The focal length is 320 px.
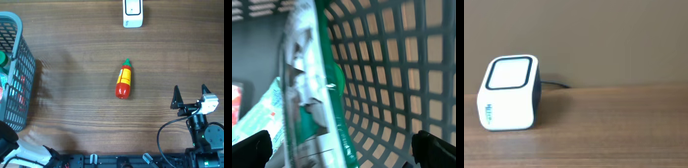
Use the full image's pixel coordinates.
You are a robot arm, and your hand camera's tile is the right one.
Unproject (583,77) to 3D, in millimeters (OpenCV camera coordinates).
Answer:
(15, -13, 639)

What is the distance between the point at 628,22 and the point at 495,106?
0.914 feet

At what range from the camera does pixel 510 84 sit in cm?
52.2

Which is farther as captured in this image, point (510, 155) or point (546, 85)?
point (546, 85)

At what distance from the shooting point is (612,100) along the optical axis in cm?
57.6

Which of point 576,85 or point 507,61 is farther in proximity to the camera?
point 576,85

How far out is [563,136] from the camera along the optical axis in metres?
0.484

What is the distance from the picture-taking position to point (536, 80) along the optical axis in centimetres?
53.4

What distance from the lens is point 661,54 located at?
1.975 feet

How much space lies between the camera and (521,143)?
1.572ft

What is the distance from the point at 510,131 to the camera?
514 mm

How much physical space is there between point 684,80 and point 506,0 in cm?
37.0

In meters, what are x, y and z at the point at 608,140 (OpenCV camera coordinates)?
(0.048, 0.082, 0.461)

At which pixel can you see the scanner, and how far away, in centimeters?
(510,93), 50.3 centimeters

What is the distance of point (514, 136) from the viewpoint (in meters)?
0.497

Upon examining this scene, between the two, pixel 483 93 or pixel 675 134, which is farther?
pixel 483 93

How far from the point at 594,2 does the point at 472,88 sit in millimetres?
311

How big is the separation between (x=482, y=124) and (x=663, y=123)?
0.286 meters
